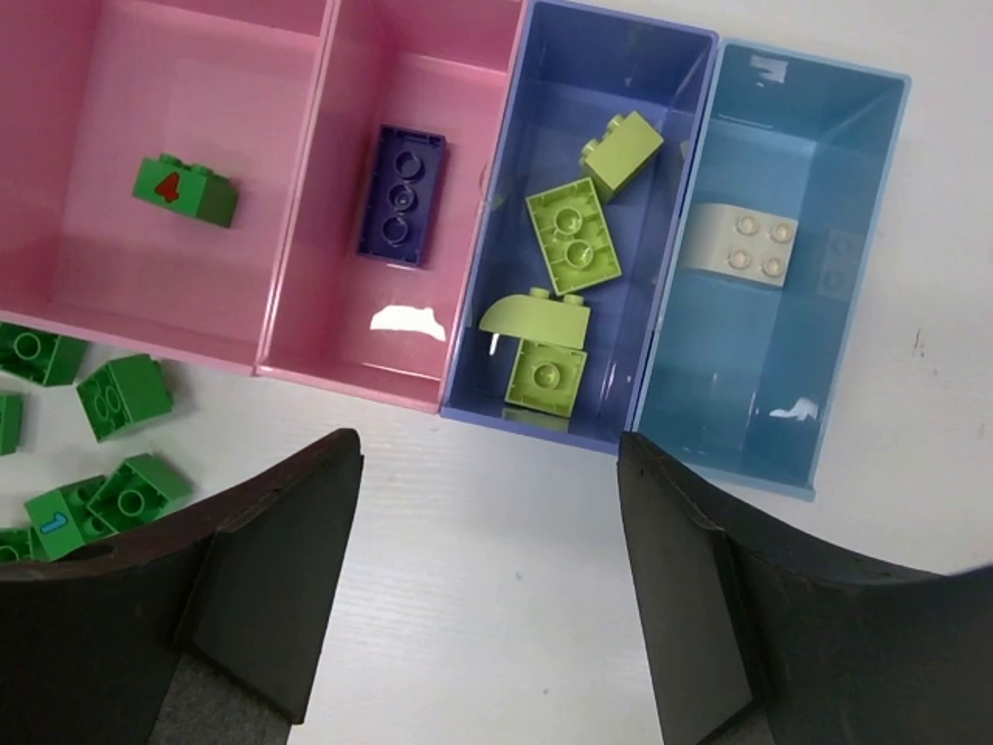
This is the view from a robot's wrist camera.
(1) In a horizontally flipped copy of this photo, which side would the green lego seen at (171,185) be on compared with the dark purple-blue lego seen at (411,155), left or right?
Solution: Right
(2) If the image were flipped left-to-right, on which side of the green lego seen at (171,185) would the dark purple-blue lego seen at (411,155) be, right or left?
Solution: Left
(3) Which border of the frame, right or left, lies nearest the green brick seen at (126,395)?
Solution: Left
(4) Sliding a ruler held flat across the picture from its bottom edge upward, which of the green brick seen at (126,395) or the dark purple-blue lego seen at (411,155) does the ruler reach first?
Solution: The green brick
